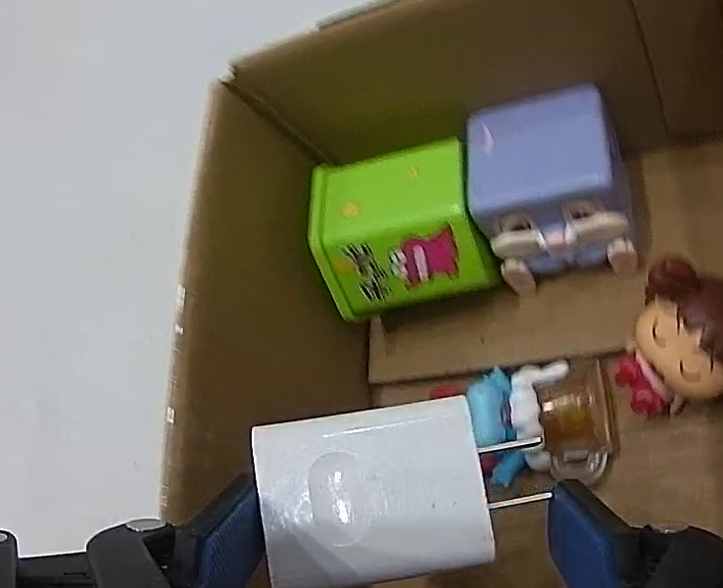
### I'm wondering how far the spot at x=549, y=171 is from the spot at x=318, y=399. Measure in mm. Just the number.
100

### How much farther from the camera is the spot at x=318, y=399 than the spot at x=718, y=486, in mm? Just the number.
40

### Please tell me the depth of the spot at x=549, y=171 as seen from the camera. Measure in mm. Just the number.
204

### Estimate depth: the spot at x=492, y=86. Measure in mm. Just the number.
211

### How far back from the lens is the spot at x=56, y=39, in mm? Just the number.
509

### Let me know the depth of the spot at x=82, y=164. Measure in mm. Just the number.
429

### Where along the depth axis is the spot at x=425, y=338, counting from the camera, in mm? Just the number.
250

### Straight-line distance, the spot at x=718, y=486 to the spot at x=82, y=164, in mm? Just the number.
390

